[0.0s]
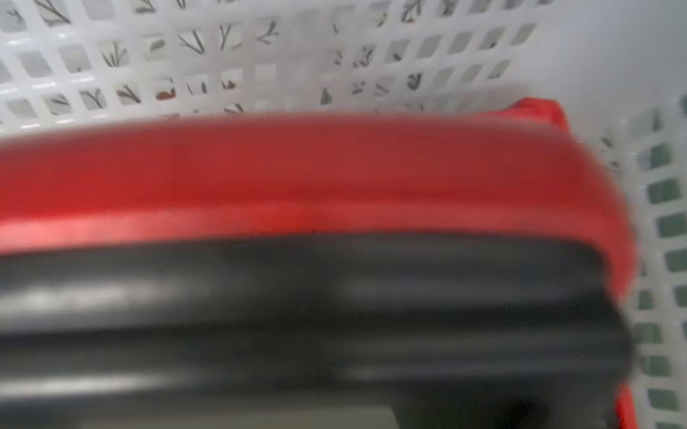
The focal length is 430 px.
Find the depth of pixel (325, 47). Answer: 0.133 meters
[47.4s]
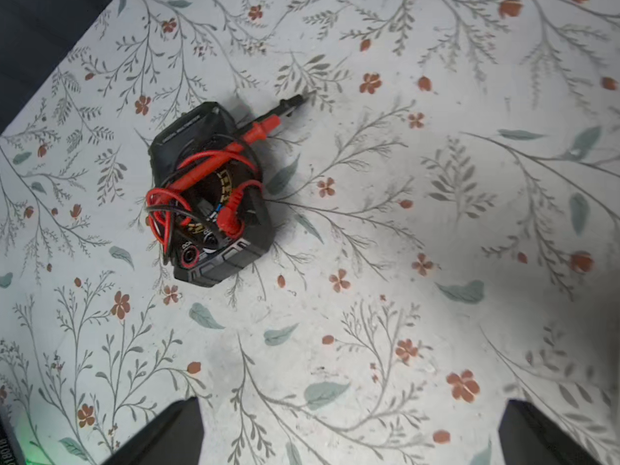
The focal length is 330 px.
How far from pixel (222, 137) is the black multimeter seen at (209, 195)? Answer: 0.036 meters
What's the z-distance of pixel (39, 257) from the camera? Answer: 0.325 meters
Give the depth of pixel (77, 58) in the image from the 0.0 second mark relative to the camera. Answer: 0.107 meters
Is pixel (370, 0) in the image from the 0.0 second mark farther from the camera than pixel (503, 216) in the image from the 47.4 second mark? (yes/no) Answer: No
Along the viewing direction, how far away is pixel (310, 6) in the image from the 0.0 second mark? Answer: 0.120 meters
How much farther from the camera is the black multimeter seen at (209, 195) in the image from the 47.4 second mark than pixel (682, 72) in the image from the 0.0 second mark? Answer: 0.084 meters
